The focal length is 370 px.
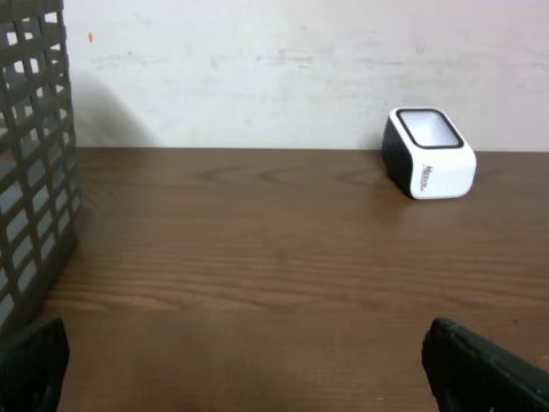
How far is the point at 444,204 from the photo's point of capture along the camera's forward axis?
499 mm

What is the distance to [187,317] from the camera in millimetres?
309

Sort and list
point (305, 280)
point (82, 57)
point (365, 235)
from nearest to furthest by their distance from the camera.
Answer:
point (305, 280), point (365, 235), point (82, 57)

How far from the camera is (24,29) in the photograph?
0.234 metres

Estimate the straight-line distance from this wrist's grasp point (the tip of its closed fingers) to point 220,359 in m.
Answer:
0.203

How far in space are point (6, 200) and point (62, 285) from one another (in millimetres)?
135

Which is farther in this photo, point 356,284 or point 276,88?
point 276,88

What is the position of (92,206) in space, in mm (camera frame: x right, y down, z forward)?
(-226, 1, 442)

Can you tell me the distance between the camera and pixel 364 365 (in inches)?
11.17

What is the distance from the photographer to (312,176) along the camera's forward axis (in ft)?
1.792

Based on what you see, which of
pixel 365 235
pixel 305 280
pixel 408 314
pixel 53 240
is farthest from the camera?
pixel 365 235

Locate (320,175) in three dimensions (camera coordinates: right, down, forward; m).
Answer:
(0.066, -0.044, 0.551)

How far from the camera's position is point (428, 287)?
362 mm

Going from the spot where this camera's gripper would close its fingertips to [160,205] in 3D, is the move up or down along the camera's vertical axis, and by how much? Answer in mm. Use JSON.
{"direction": "up", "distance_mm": 34}

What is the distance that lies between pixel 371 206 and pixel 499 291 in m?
0.168

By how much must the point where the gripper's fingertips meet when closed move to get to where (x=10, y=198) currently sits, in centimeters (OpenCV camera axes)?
(-16.2, -3.9, 13.1)

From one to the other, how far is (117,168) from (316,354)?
398 millimetres

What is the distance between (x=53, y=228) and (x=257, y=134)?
37.6cm

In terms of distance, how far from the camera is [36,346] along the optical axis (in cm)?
7.8

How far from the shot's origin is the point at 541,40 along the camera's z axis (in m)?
0.576

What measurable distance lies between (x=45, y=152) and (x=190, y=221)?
7.35 inches

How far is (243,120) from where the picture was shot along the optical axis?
59.6cm

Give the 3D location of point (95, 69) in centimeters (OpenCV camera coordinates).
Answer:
(-26.7, -20.4, 53.2)

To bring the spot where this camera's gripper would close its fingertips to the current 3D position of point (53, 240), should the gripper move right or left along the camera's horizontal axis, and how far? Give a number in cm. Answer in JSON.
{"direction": "left", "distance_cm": 18.0}

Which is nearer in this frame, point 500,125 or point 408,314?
point 408,314

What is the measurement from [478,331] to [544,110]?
0.488 metres
